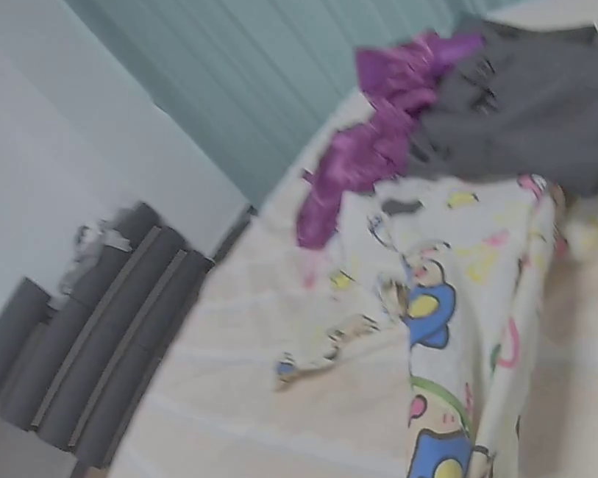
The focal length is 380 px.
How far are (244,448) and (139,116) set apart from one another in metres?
2.156

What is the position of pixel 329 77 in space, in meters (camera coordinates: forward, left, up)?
(1.720, -0.101, 0.710)

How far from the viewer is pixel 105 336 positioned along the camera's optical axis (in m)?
1.748

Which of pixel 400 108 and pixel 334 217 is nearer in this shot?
pixel 400 108

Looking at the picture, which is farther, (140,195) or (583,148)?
(140,195)

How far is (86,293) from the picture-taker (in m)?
1.757

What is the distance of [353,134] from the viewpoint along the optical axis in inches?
15.03

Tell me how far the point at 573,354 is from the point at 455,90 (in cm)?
21.2

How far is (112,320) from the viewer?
1.793 m

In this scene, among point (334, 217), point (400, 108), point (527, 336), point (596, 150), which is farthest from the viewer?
point (334, 217)

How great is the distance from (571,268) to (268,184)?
219.3cm

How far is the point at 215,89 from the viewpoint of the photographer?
79.07 inches

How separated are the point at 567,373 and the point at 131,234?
6.813 feet

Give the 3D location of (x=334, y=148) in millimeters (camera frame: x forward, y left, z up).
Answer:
(403, -33, 93)

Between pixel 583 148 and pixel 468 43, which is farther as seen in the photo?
pixel 468 43

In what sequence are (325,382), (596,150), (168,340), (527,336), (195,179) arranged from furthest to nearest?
(195,179) > (168,340) > (325,382) > (596,150) > (527,336)

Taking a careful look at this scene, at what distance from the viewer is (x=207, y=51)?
187.2 centimetres

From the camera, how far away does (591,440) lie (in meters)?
0.117

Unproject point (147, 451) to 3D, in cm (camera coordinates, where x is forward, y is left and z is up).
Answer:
(41.7, 19.6, -23.4)

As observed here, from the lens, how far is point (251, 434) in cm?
29.3

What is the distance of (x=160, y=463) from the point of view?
375 mm

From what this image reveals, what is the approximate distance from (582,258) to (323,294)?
0.232m

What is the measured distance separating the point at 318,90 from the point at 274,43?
281mm
